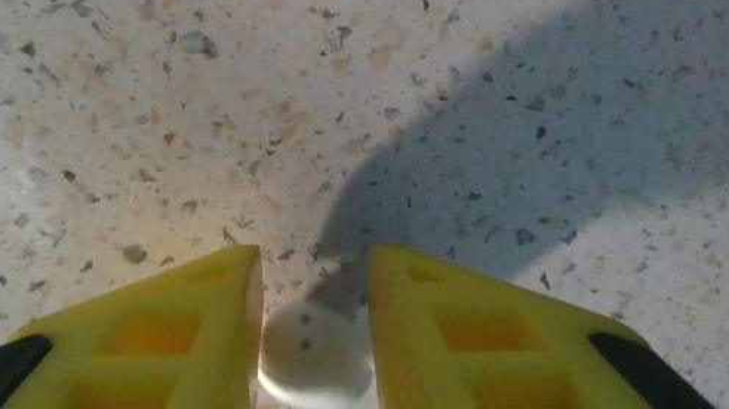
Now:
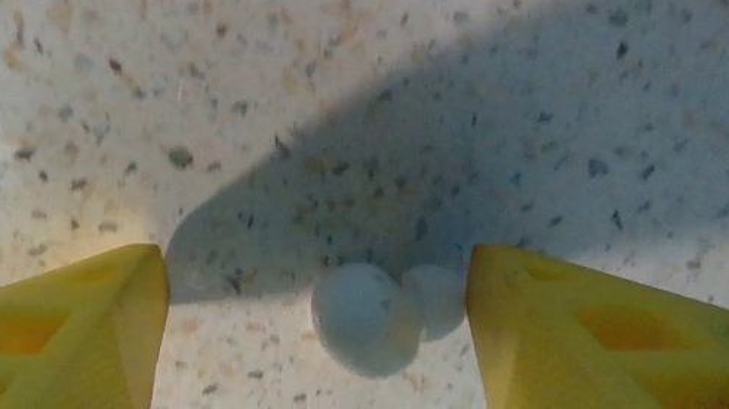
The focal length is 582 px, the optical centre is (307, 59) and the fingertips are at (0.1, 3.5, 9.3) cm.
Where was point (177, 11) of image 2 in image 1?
[125, 122]
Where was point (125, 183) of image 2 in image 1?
[82, 280]
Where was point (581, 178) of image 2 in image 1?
[510, 247]
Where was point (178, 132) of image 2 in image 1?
[131, 231]
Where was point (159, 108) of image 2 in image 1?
[112, 211]
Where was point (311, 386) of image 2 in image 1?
out of view
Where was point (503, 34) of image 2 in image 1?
[431, 125]
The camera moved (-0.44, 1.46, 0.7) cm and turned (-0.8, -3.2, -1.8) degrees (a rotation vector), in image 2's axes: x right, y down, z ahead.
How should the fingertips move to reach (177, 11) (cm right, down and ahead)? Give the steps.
Same point in image 1: (125, 122)
Lens distortion: small
With the camera's turn undone = (125, 122) rotated by (0.8, 3.2, 1.8) degrees = (159, 108)
Disparity in y = 108 − 11 = 97 px
Pixels from centre = 108 − 59 = 49 px
Depth = (focal length × move down − pixels from centre × move ahead) / disparity = (582 × 1.46 − 49 × 0.7) / 97 = (849.72 − 34.3) / 97 = 815.42 / 97 = 8.4 cm
Right of the camera = (x − centre x) × depth / focal length = (177 − 307) × 8.4 / 582 = -1.9 cm
Down from the camera = (y − centre y) × depth / focal length = (11 − 59) × 8.4 / 582 = -0.7 cm
From the fingertips = (right, down, depth) − fingertips = (-1.9, -0.7, 8.4) − (0.1, 3.5, 9.3) = (-2.0, -4.2, -0.9) cm
Between the fingers? no
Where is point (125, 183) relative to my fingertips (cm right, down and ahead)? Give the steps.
Same point in image 1: (82, 280)
Lens distortion: small
With the camera's turn undone = (82, 280) rotated by (0.8, 3.2, 1.8) degrees = (113, 260)
Disparity in y = 260 − 183 = 77 px
Pixels from centre = 260 − 59 = 201 px
Depth = (focal length × move down − pixels from centre × move ahead) / disparity = (582 × 1.46 − 201 × 0.7) / 77 = (849.72 − 140.7) / 77 = 709.02 / 77 = 9.2 cm
Right of the camera = (x − centre x) × depth / focal length = (125 − 307) × 9.2 / 582 = -2.9 cm
Down from the camera = (y − centre y) × depth / focal length = (183 − 59) × 9.2 / 582 = 2.0 cm
From the fingertips = (right, down, depth) − fingertips = (-2.9, 2.0, 9.2) − (0.1, 3.5, 9.3) = (-3.0, -1.5, -0.1) cm
Between the fingers? maybe
